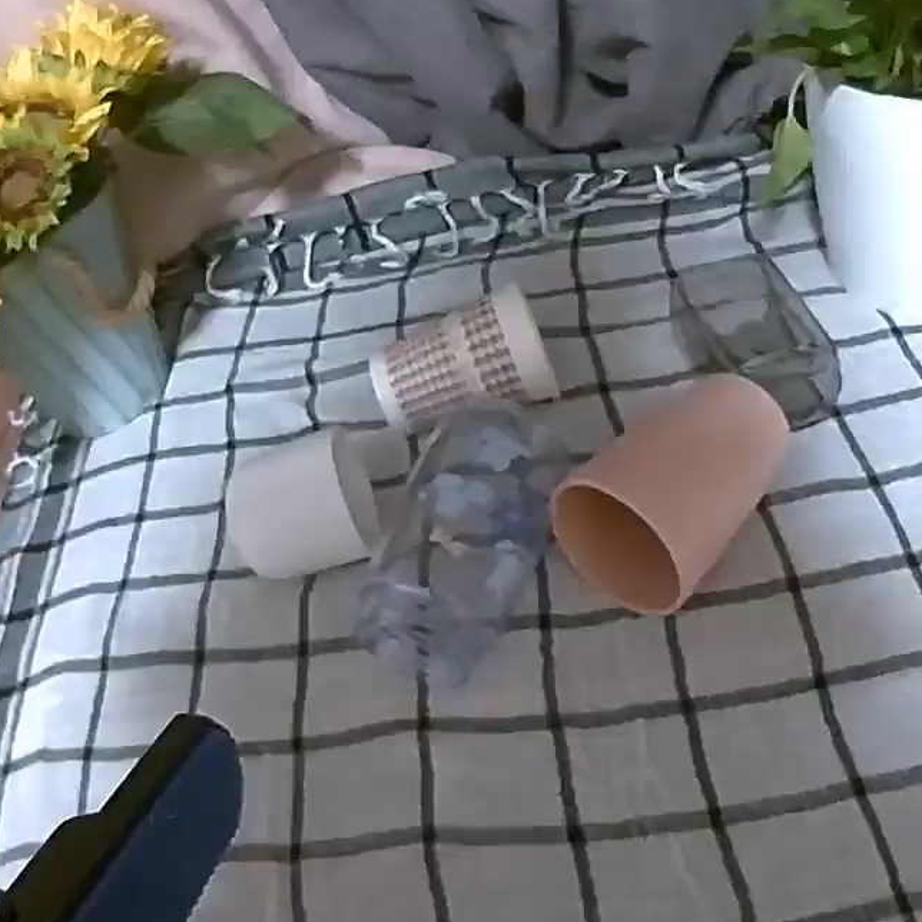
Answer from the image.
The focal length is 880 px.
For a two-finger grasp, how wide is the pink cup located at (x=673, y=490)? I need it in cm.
About 6.8 cm, judging by the image.
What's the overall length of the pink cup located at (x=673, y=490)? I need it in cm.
12.2 cm.
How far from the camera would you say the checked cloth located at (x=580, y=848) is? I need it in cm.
The checked cloth located at (x=580, y=848) sits about 32.9 cm away.
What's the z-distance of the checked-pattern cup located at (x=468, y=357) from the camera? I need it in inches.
The checked-pattern cup located at (x=468, y=357) sits about 18.3 in away.
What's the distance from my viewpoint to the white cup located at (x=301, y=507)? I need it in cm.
40.5 cm, roughly.
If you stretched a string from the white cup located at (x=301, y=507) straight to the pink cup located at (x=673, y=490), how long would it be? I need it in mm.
Best guess: 177 mm.
